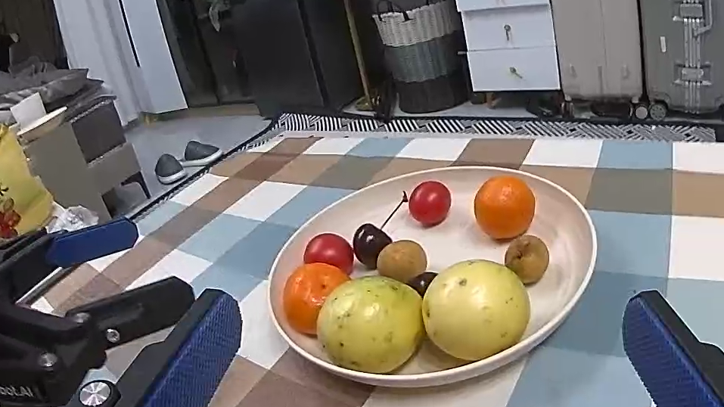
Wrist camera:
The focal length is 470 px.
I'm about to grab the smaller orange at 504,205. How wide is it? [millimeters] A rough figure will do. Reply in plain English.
Edge to edge, the smaller orange at 504,205 spans 45 millimetres.
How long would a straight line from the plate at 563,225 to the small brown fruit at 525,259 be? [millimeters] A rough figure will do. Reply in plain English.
The segment joining the plate at 563,225 and the small brown fruit at 525,259 has a length of 55 millimetres.
